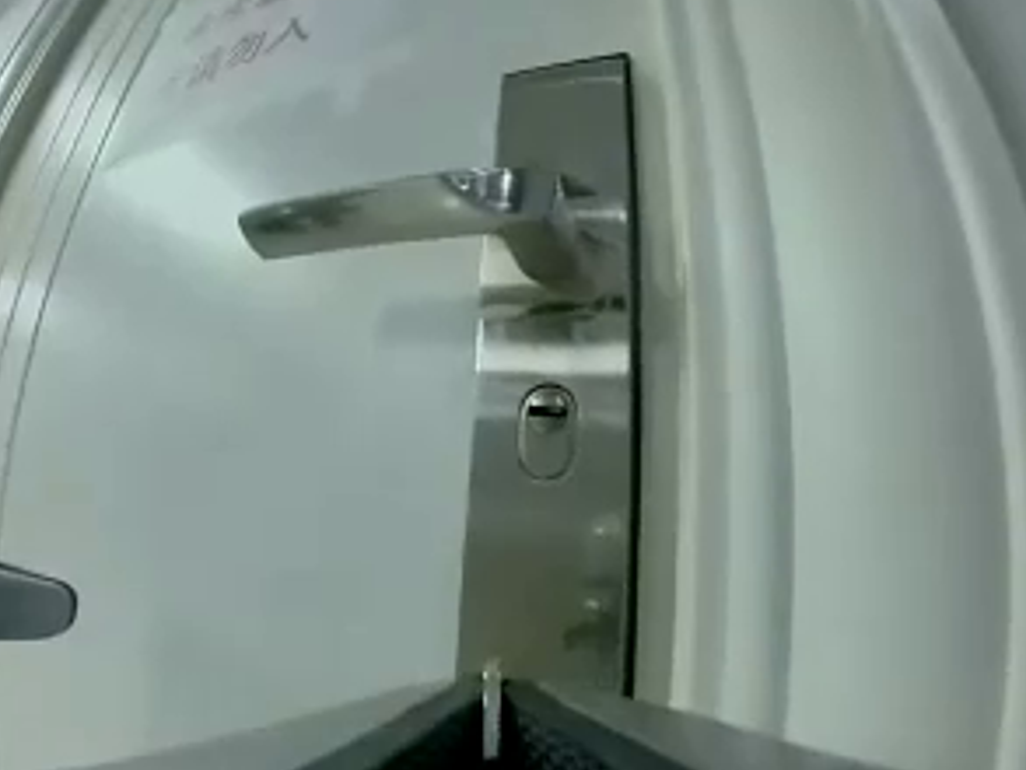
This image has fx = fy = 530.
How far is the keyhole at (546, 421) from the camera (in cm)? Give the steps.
Physical size ~ 4.0 cm
Opposite edges: (546, 383), (546, 481)
Apparent size = 481 - 383 = 98 px
Distance = focal length * physical size / apparent size = 530 * 4.0 / 98 = 21.6 cm
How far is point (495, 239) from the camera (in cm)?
24.4
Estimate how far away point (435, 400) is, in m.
0.241
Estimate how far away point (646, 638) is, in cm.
18.6
